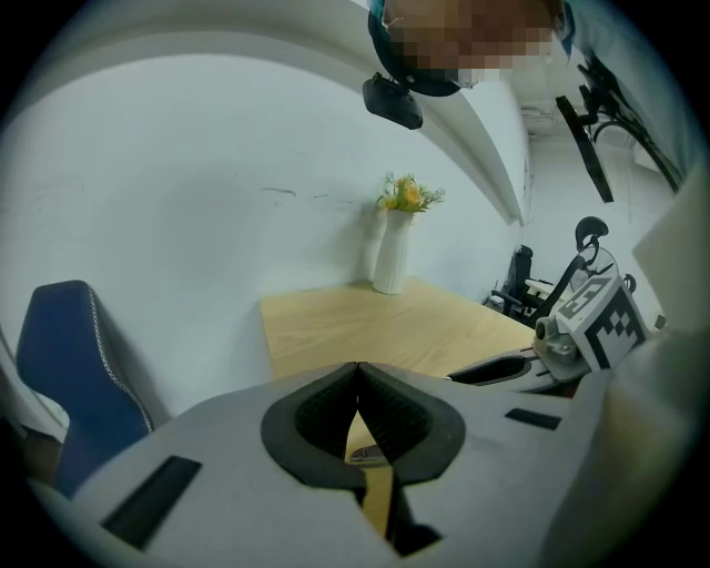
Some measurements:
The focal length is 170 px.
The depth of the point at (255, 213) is 32.4 cm.
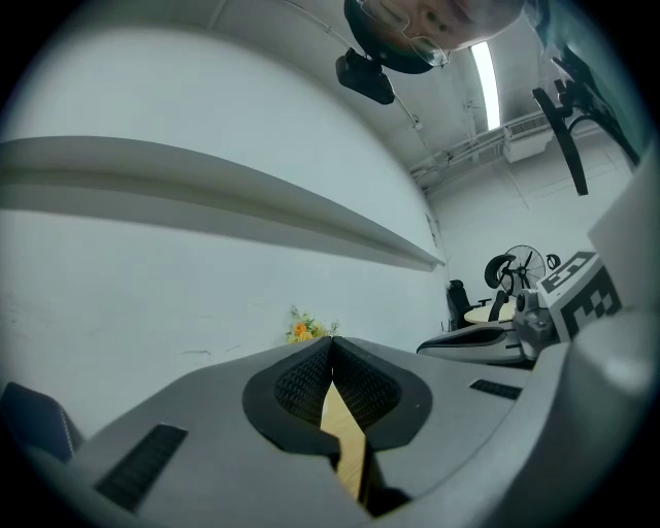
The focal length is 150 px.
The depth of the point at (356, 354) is 8.2 cm.
